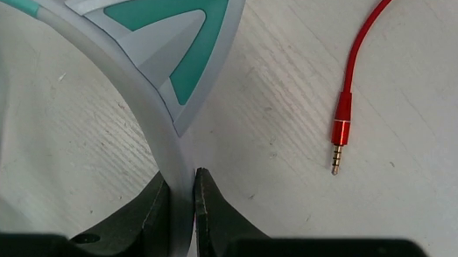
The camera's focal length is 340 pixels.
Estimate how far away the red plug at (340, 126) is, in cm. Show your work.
Physical size ~ 3.8 cm
Edges: (334, 174), (345, 92)
Apparent size = sqrt((345 - 334)**2 + (174 - 92)**2) = 83 px
Depth = focal length * physical size / apparent size = 340 * 3.8 / 83 = 15.6 cm
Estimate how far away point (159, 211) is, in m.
0.100
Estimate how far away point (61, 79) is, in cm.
16.0
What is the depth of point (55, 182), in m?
0.172
